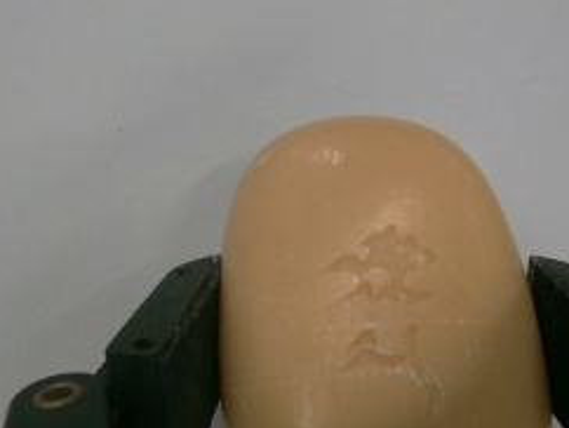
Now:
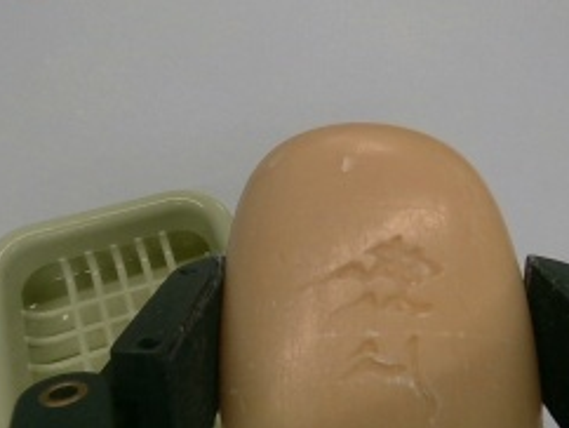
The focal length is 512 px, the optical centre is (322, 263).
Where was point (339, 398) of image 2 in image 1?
moved
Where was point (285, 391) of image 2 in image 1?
moved
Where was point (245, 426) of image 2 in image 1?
on the gripper
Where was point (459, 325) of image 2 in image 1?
moved
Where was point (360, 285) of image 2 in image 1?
moved
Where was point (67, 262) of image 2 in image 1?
out of view
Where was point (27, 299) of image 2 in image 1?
out of view
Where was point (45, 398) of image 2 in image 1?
on the gripper
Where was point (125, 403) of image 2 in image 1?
on the gripper
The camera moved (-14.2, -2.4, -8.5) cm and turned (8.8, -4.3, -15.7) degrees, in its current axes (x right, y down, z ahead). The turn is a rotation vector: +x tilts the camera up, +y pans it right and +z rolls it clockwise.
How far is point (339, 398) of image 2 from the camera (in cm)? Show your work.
In image 1: it moved, so can't triangulate
Depth ~ 7.4 cm
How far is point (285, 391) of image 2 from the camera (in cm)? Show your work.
In image 1: it moved, so can't triangulate
Depth ~ 7.6 cm
